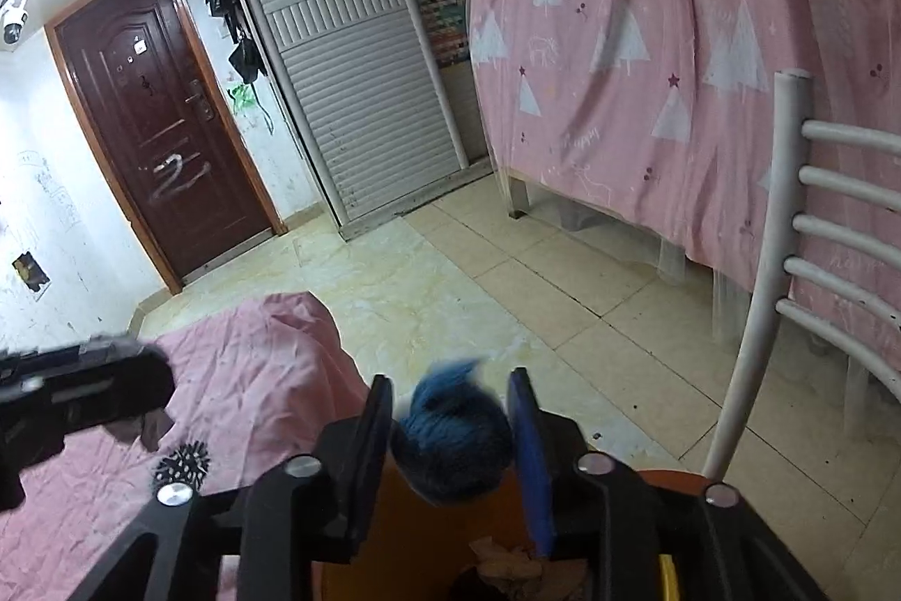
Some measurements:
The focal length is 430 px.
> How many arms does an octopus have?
Eight arms
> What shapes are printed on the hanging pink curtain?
Pale trees and small stars
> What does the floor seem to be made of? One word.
Tile
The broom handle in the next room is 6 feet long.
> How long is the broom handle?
6 feet
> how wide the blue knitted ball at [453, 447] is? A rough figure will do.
Approx. 3 cm.
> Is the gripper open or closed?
The gripper is partly open, with its jaws around a fuzzy blue object.
